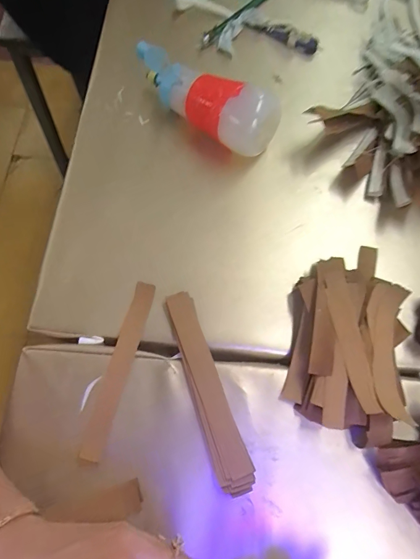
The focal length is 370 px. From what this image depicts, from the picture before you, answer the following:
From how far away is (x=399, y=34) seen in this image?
401mm

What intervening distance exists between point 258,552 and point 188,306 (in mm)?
212

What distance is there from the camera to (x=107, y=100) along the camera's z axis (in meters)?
0.418

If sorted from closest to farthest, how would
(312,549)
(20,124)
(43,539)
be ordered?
1. (43,539)
2. (312,549)
3. (20,124)

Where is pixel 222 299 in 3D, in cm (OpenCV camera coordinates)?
(1.3, 2.0, 36.8)

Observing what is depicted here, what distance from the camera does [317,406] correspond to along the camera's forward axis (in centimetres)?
30.0

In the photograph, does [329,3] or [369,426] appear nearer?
[369,426]

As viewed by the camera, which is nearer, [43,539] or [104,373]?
[43,539]

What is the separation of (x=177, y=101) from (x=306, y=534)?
1.394 feet

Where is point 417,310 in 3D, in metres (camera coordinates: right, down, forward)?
(0.201, 0.030, 0.354)

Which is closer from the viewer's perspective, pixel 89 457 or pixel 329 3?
pixel 89 457

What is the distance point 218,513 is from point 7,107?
4.039ft

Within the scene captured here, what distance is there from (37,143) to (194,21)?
0.881 m

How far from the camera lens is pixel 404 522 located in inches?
11.88

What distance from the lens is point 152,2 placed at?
0.436 m

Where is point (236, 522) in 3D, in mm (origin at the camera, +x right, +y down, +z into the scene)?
(22, 201, 301)

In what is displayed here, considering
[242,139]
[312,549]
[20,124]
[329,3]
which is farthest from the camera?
[20,124]

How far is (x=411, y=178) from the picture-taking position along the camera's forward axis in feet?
1.212

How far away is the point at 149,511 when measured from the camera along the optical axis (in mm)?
301

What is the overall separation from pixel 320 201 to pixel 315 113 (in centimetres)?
8.7

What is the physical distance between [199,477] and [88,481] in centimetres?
9.4

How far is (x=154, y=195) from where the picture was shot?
0.404 m

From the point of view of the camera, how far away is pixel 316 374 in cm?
30.8
